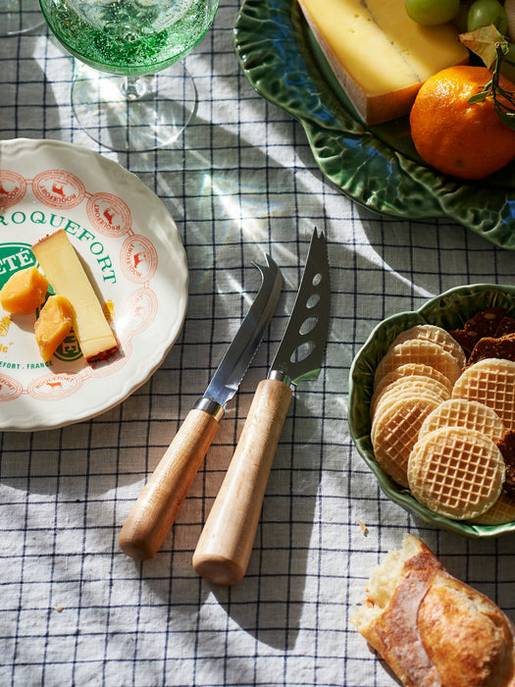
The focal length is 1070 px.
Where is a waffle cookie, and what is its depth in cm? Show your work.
Pixel: (456, 472)
Edges: (409, 457), (501, 487)
Apparent size = √((501 - 409)² + (487 - 457)²) = 97 px
Real size ≈ 5.2 cm
Depth = focal length · real size / apparent size = 1070 · 5.2 / 97 = 57.4 cm
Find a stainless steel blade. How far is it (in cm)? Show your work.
Pixel: (307, 321)
Edges: (293, 384), (323, 233)
Apparent size = √((323 - 293)² + (384 - 233)²) = 154 px
Real size ≈ 9.3 cm
Depth = focal length · real size / apparent size = 1070 · 9.3 / 154 = 64.6 cm
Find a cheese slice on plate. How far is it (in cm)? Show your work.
Pixel: (77, 294)
Edges: (47, 236), (106, 356)
Apparent size = √((106 - 47)² + (356 - 236)²) = 134 px
Real size ≈ 8.1 cm
Depth = focal length · real size / apparent size = 1070 · 8.1 / 134 = 64.7 cm
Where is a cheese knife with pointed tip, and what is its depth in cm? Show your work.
Pixel: (267, 430)
Edges: (211, 580), (323, 236)
Apparent size = √((323 - 211)² + (580 - 236)²) = 362 px
Real size ≈ 20.6 cm
Depth = focal length · real size / apparent size = 1070 · 20.6 / 362 = 60.9 cm
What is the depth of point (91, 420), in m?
0.64
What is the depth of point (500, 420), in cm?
59.4
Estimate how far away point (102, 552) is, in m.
0.62
